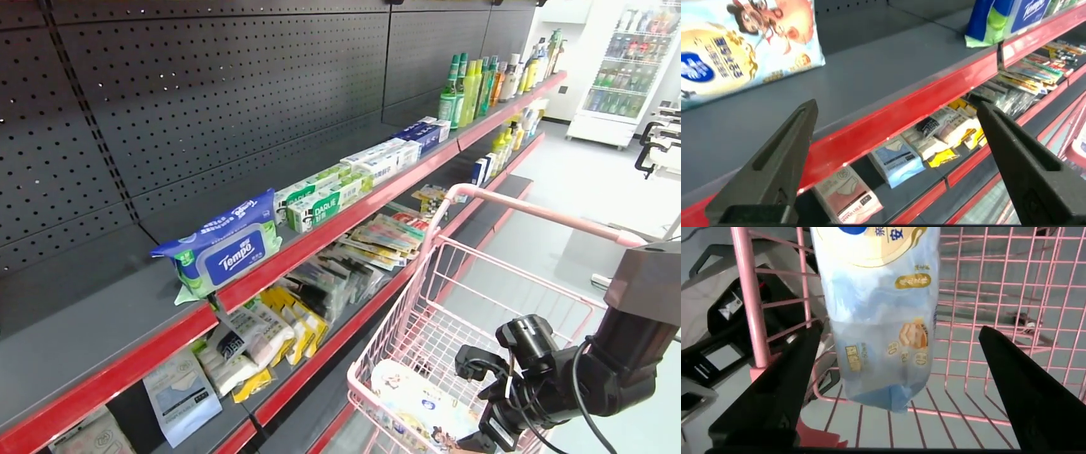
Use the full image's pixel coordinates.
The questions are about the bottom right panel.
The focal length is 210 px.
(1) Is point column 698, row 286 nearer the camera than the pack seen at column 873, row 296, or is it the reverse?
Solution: pack seen at column 873, row 296
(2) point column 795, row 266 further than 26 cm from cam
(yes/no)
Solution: Yes.
